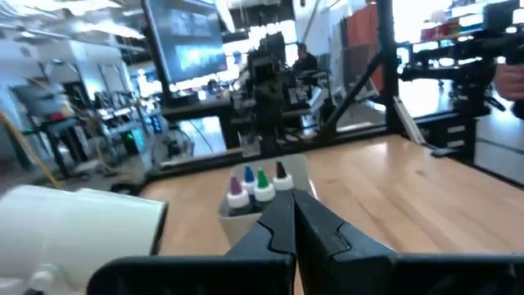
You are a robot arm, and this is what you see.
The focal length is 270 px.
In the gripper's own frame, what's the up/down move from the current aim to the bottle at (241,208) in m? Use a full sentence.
Looking through the wrist camera, the vertical separation between the gripper's forward line and the bottle at (241,208) is 0.133 meters down.

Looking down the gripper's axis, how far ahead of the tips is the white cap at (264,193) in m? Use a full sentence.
The axial distance from the jaws to the white cap at (264,193) is 0.211 meters.

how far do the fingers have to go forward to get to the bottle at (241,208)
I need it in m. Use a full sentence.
Along the tool axis, the bottle at (241,208) sits beyond the tool tip by 0.203 meters.

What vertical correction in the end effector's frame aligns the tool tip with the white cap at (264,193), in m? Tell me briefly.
The gripper should go 0.116 meters down.

